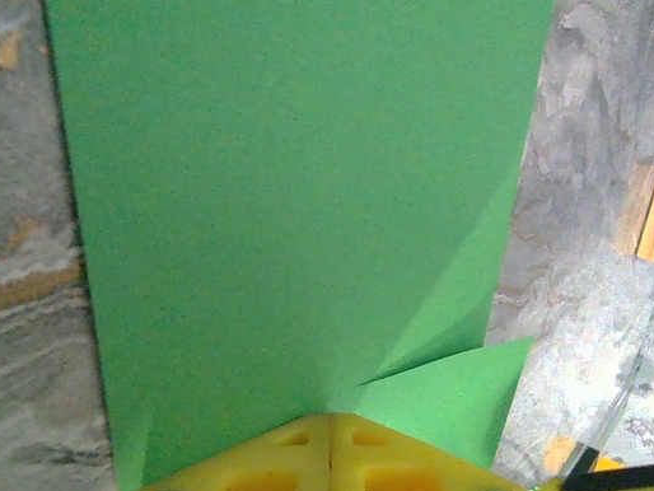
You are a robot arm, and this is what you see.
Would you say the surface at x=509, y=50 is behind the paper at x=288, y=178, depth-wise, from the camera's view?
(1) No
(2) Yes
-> (2) Yes
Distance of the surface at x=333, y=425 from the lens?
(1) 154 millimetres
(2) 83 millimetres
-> (2) 83 millimetres
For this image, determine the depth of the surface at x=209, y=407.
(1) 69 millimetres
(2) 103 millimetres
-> (1) 69 millimetres
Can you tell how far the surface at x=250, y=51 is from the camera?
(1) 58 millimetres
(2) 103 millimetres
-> (1) 58 millimetres
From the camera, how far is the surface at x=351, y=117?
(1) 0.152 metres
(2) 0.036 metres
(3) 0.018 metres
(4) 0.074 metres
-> (4) 0.074 metres
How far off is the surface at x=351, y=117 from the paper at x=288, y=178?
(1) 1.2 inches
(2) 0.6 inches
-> (2) 0.6 inches
